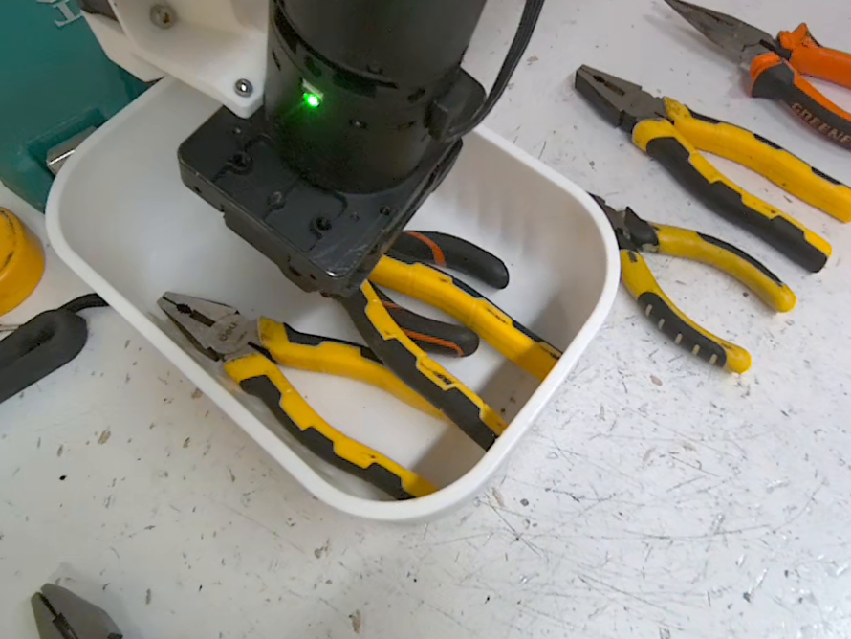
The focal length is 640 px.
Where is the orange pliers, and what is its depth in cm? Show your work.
Position in the image: (780, 58)
Opposite edges: (772, 98), (809, 32)
Size in the image = √((809 − 772)² + (98 − 32)²) = 76 px
Real size ≈ 4.4 cm
Depth = focal length × real size / size in the image = 640 × 4.4 / 76 = 37.1 cm
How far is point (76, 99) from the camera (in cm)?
33.0
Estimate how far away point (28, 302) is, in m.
0.338
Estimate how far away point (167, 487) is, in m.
0.294
